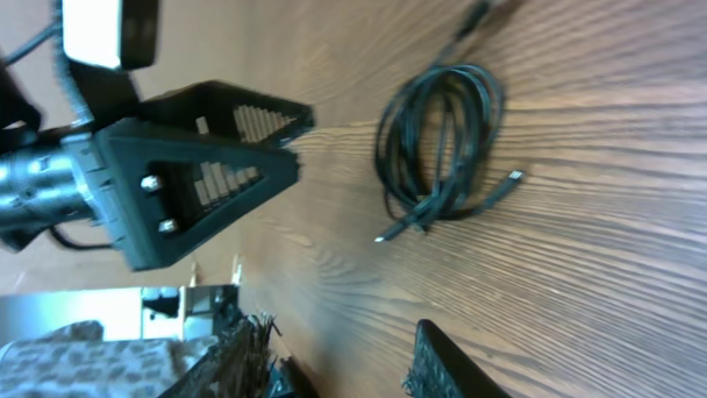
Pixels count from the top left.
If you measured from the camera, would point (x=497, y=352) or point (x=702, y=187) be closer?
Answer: point (x=702, y=187)
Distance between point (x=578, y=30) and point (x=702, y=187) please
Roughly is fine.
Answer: approximately 11 cm
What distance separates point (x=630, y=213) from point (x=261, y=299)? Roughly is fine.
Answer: approximately 71 cm
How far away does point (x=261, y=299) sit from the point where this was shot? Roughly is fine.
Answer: approximately 78 cm
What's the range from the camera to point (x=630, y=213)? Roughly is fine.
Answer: approximately 19 cm
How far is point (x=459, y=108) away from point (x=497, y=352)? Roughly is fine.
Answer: approximately 18 cm
